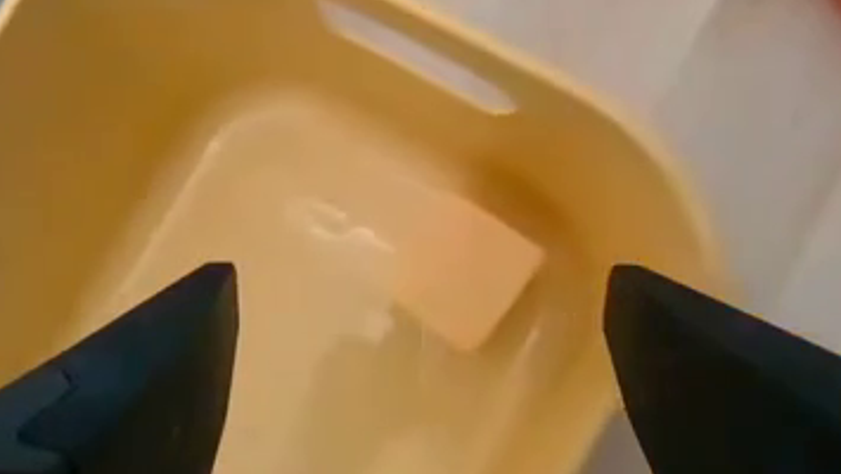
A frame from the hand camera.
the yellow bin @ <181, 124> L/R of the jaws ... left
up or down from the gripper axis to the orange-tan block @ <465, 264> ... down
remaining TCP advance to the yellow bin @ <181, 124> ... 4.1 inches
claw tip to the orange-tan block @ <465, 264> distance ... 2.6 inches
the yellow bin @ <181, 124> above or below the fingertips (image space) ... above
